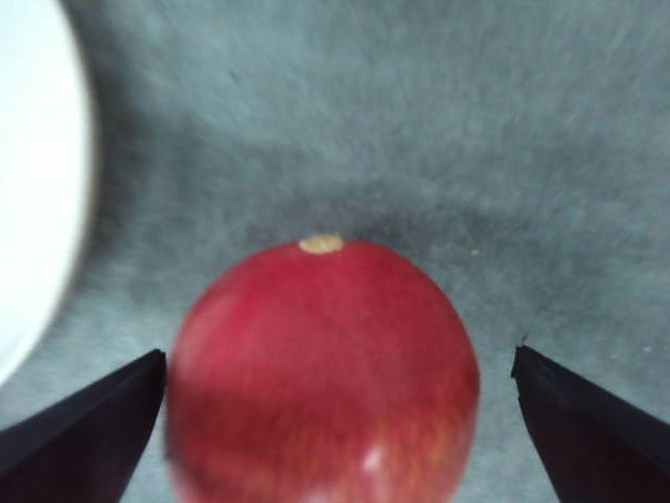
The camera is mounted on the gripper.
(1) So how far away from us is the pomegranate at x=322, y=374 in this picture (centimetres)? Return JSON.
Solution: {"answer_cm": 9.3}
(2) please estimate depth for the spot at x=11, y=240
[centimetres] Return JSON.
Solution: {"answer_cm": 17.6}
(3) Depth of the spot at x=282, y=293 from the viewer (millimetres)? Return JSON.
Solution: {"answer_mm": 105}
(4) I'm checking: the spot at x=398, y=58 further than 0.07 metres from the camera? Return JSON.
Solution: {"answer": true}
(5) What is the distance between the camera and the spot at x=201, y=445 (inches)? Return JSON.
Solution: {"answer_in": 3.7}
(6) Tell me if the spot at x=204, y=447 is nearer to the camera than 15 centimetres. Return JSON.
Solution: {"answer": true}
